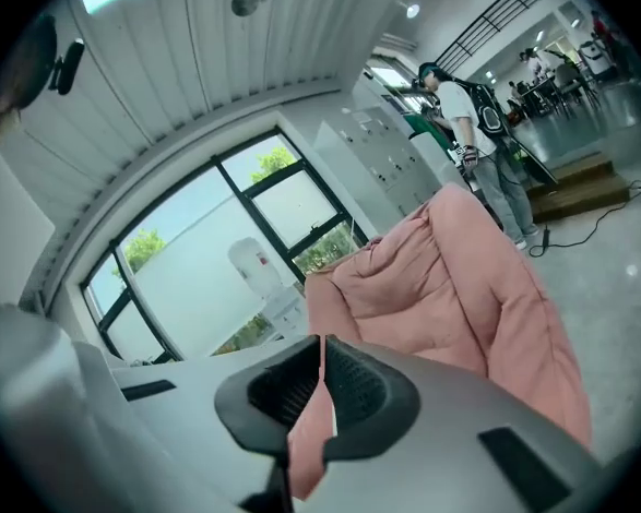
Operator: What's the z-distance of the seat at [461, 290] from the camera, in meters? Answer in JSON.
Robot: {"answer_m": 0.33}
Operator: Give me the depth of the point at [298, 182]. (Unit: meters) Answer in JSON.
Robot: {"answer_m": 2.06}
Operator: How far off is the point at [287, 109] from whoever took this picture, in meters? Answer in JSON.
Robot: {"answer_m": 1.83}
Operator: Check whether the distance from the camera to the point at [177, 228] exceeds 3 m. Answer in JSON.
Robot: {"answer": false}
Operator: Is the point at [437, 319] nearer to the camera than the point at [197, 180], or the other way round? Answer in JSON.
Robot: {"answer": "point at [437, 319]"}
Operator: Find the distance between the point at [210, 250] and the camera. (Unit: meters) Answer in JSON.
Robot: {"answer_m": 1.72}
Operator: What's the length of the vector from the seat at [461, 290] to the point at [177, 228], in meters? Answer in JSON.
Robot: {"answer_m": 2.50}
